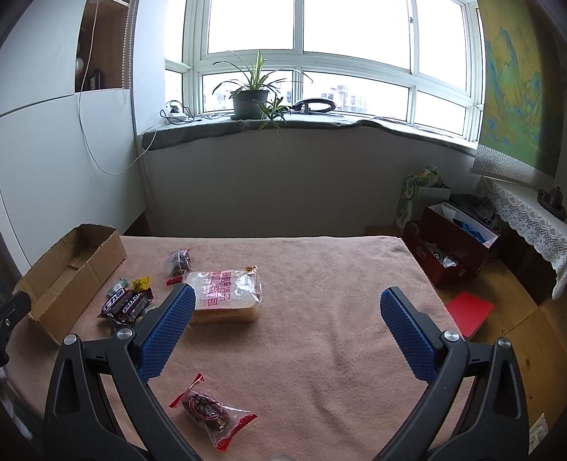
Tell me which of the red box @ (452,248) and the pink cloth @ (321,284) sits nearer to the lens.

Closer: the pink cloth

Give me the range from the camera to the potted plant @ (252,99). (Unit: centimeters)

About 71.0 centimeters from the camera.

In terms of distance to the camera, which is greater: the spot at (221,289) or the spot at (455,123)?

The more distant is the spot at (455,123).

which one closer to camera, the spot at (386,314) or the red booklet @ (468,312)?

Should be the spot at (386,314).

Which of the spot at (202,316) and the spot at (317,114) is at the front, depth-wise?

The spot at (202,316).

closer to camera: the spot at (246,275) or the spot at (302,213)?

It looks like the spot at (246,275) is nearer.

